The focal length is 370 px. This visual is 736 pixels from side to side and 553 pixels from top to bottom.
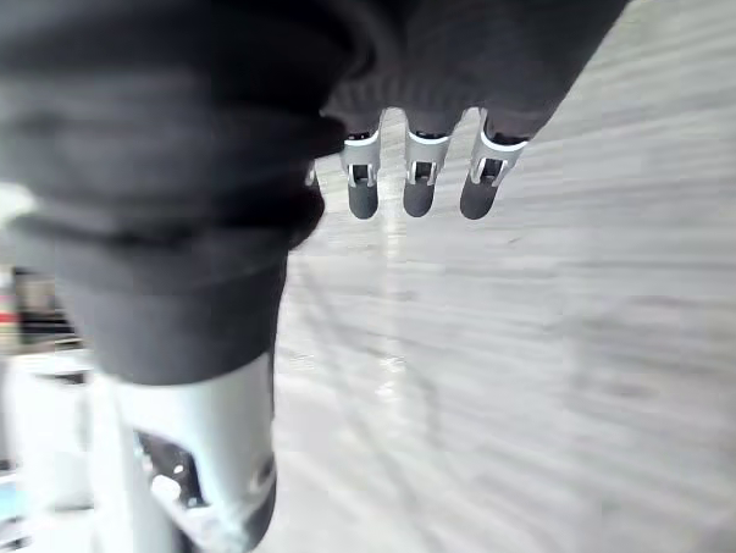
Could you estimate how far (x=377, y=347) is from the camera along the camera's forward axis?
864 mm

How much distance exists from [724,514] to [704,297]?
0.29 meters

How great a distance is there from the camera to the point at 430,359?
2.505 ft

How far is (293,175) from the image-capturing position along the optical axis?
61 mm

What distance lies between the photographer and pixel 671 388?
20.04 inches

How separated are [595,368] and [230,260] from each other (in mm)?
646

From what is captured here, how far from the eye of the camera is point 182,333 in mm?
63

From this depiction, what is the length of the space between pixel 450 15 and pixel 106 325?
7.9cm

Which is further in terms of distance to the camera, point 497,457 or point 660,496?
point 497,457

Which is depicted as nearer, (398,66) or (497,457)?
(398,66)

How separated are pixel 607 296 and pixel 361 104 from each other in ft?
1.95

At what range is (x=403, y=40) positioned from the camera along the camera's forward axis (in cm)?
6.6

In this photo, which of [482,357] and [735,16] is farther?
[482,357]

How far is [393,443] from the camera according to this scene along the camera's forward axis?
83.4cm

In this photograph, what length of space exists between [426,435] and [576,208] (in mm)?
519

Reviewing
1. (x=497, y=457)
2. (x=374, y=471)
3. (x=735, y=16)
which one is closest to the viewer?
(x=735, y=16)

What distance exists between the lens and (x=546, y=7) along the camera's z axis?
0.213 feet

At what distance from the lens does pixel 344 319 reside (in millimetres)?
937

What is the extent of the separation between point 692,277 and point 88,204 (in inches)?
25.35

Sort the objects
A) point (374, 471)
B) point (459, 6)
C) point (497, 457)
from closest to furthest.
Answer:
1. point (459, 6)
2. point (497, 457)
3. point (374, 471)

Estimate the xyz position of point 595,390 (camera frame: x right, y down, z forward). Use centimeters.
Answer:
(34.8, 17.5, 56.9)

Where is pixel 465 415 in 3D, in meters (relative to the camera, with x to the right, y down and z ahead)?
(0.189, 0.270, 0.710)

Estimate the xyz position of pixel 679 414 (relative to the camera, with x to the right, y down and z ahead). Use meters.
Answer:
(0.424, 0.188, 0.503)
